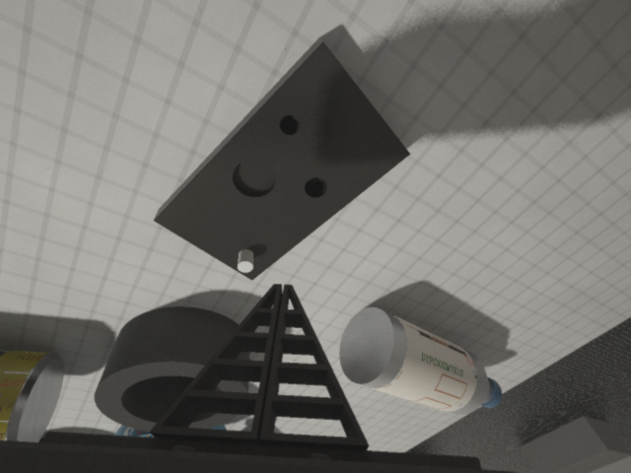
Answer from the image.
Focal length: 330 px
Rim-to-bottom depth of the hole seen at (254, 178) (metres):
0.005
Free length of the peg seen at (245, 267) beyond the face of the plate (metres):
0.012
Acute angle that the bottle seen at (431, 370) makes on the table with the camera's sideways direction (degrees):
38
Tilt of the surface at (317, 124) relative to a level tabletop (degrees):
0
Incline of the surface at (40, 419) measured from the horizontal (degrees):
90
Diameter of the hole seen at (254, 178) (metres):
0.024
